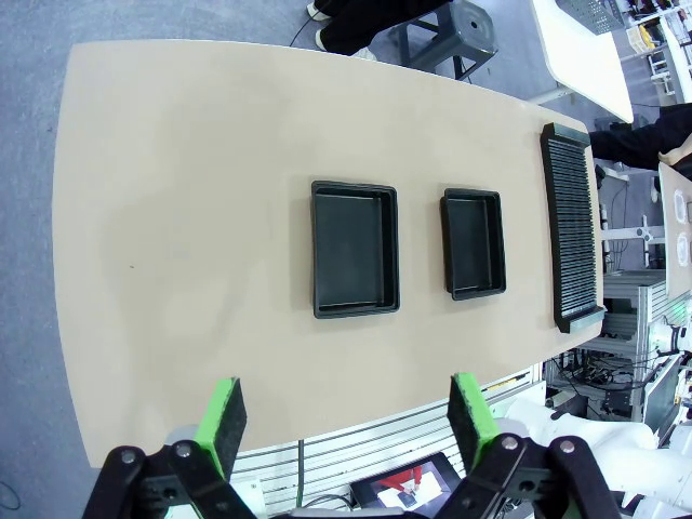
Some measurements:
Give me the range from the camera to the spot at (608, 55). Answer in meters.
1.048 meters
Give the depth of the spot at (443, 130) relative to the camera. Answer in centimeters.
66.6 centimeters
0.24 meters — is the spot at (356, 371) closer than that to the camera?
no
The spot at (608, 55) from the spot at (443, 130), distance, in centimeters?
102.2 centimeters
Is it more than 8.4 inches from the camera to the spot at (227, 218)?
yes
